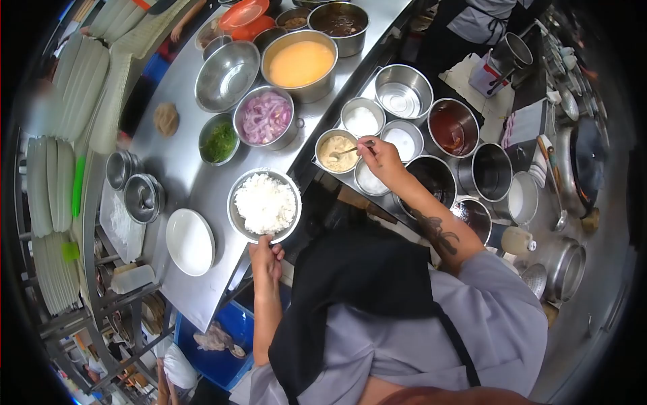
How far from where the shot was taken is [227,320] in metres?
1.348

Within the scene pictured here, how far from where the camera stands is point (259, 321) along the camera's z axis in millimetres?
382

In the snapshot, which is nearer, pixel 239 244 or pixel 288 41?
pixel 288 41

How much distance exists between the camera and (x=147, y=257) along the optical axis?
2.059ft

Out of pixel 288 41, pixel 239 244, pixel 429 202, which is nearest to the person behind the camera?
pixel 429 202

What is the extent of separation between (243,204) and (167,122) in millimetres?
496

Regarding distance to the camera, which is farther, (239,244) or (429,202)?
(239,244)

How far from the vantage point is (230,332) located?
1421mm

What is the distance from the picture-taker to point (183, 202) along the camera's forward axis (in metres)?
0.604

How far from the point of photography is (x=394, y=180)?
15.53 inches

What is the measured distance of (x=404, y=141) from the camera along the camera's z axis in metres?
0.586

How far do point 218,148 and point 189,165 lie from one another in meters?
0.156

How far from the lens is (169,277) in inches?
24.98

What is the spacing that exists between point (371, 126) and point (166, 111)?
2.457 feet

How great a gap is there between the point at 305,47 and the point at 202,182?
1.672 feet

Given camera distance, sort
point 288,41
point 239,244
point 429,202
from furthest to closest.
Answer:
1. point 239,244
2. point 288,41
3. point 429,202

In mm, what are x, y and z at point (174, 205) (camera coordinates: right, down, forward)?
(-539, 28, 612)

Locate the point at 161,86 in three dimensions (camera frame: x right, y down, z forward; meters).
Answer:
(-0.721, -0.492, 0.610)

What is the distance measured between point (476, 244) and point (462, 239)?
0.037m

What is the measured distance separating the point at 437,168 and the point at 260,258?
0.559 metres

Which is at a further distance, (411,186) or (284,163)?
(284,163)

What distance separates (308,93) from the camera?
534 millimetres

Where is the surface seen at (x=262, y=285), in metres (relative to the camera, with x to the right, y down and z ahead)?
(-0.131, 0.185, 0.401)
